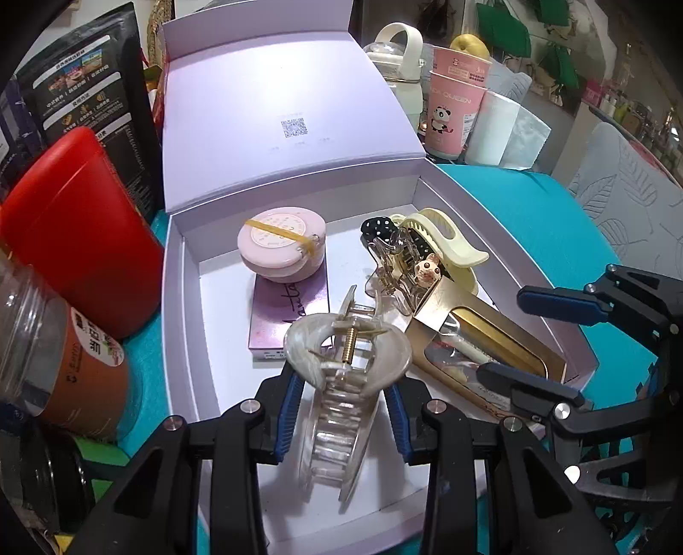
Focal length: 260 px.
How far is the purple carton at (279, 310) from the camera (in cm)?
16.5
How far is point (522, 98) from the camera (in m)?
0.327
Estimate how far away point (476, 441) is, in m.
0.063
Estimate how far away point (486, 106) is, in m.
0.257
